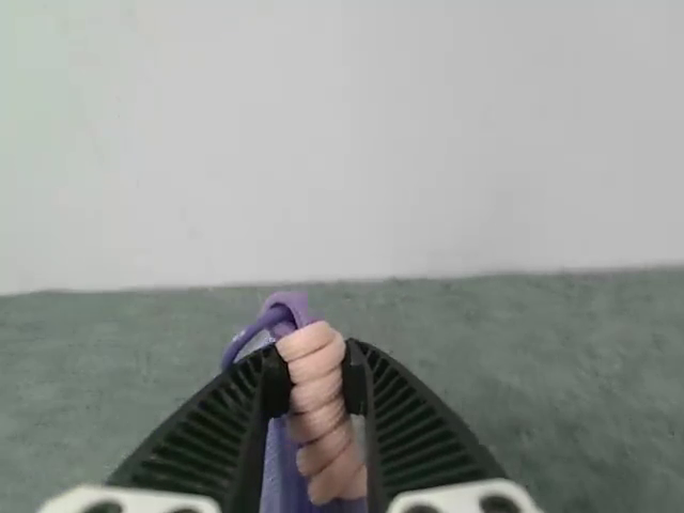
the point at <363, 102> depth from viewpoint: 34.2 centimeters
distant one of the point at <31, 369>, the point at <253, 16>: the point at <31, 369>
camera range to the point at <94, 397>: 35.4 centimeters
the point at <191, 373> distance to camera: 36.3 centimeters
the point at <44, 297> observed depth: 45.2 centimeters
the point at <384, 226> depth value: 40.2 centimeters
